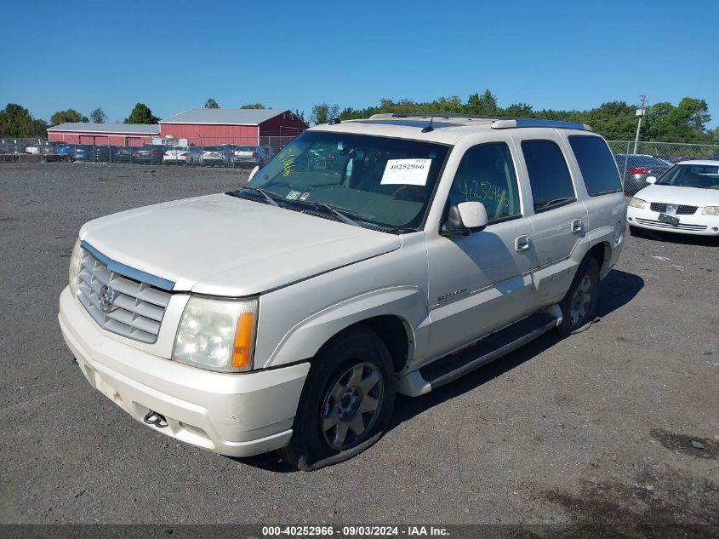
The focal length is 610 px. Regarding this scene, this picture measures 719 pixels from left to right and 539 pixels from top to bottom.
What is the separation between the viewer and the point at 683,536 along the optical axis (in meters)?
3.12

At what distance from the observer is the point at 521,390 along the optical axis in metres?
4.80

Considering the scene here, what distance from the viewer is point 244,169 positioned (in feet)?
110

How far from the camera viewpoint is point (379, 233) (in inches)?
146

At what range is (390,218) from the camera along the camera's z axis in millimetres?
3965

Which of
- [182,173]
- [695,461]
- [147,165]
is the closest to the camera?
[695,461]

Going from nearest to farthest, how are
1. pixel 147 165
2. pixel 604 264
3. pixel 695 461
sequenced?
pixel 695 461, pixel 604 264, pixel 147 165

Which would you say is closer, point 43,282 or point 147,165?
point 43,282

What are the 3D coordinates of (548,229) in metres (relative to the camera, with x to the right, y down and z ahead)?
(1.53, -0.32, 4.95)

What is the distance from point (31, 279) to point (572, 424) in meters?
5.98

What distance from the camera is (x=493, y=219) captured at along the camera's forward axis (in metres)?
4.46

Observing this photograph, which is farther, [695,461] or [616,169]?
[616,169]

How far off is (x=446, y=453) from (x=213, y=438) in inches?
59.9

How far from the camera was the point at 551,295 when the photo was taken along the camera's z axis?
528 centimetres

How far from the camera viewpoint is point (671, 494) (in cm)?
348

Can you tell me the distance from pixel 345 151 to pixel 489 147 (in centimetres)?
108

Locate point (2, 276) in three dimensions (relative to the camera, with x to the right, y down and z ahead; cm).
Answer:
(-415, 8, 712)

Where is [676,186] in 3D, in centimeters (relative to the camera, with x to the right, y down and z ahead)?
(624, -163, 1206)

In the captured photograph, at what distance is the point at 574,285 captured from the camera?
5.77 metres

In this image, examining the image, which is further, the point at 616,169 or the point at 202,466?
the point at 616,169

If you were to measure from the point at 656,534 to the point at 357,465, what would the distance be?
161cm

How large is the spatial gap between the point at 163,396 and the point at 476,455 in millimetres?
1939

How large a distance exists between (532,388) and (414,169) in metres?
2.02
